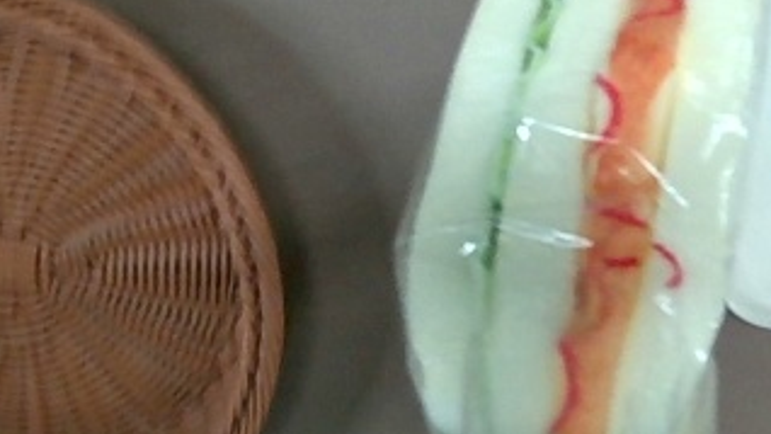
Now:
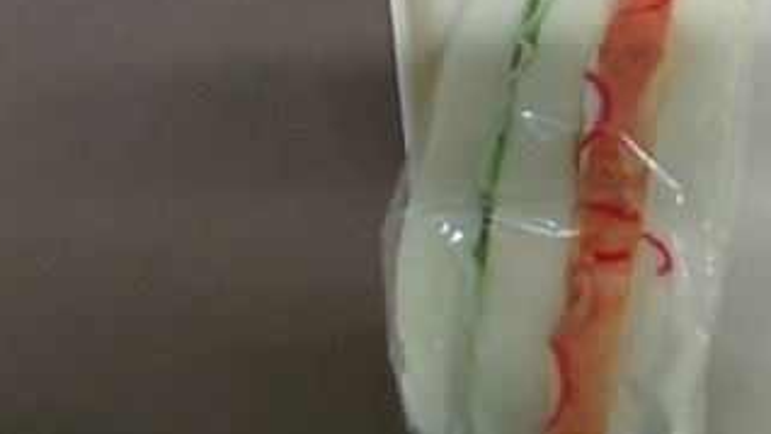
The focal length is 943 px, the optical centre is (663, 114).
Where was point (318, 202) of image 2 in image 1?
hidden
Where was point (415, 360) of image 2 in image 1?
moved
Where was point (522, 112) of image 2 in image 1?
moved
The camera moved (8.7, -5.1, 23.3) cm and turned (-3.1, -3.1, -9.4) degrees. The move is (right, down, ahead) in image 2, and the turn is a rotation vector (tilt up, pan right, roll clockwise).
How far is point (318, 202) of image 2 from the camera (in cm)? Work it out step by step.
Same point in image 1: hidden, so can't triangulate
Estimated depth ≈ 22.0 cm
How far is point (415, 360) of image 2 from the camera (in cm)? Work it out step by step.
Same point in image 1: it moved, so can't triangulate
Estimated depth ≈ 12.7 cm
